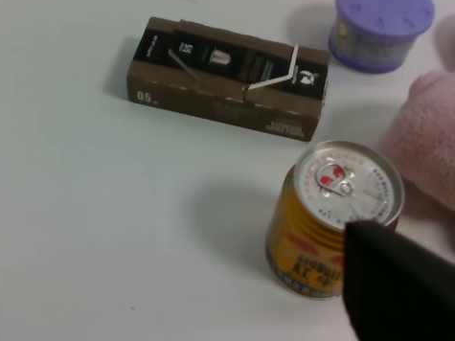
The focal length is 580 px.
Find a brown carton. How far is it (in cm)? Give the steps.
Location: (190, 68)
Edge pixels: (134, 58), (323, 97)
Span in pixels = √((323 − 134)² + (97 − 58)²) = 193 px
Physical span ≈ 15.3 cm
Depth = focal length × physical span ÷ span in pixels = 580 × 15.3 ÷ 193 = 46.0 cm
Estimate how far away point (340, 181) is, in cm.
33.9
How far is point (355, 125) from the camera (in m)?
0.48
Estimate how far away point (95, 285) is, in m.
0.40
